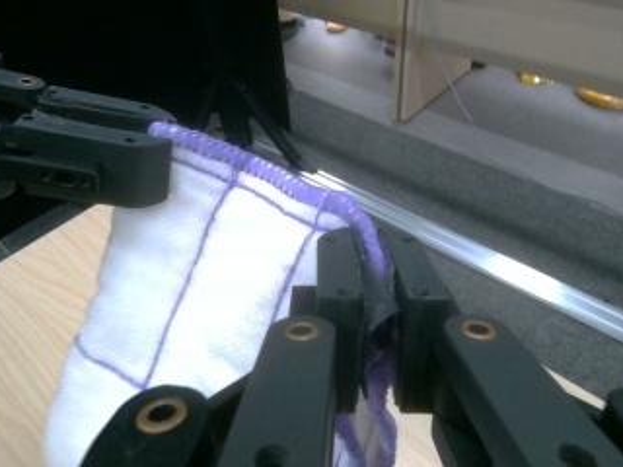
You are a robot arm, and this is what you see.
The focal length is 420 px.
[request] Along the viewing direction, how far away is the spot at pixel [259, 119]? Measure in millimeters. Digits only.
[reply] 1516
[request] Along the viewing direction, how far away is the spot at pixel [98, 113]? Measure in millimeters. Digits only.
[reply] 139
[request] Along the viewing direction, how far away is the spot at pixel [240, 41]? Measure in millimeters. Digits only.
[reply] 1366
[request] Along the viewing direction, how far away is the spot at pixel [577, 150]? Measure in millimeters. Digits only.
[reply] 1518
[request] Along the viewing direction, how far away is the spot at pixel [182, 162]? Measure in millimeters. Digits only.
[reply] 130
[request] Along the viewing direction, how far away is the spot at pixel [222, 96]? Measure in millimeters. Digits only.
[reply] 1510
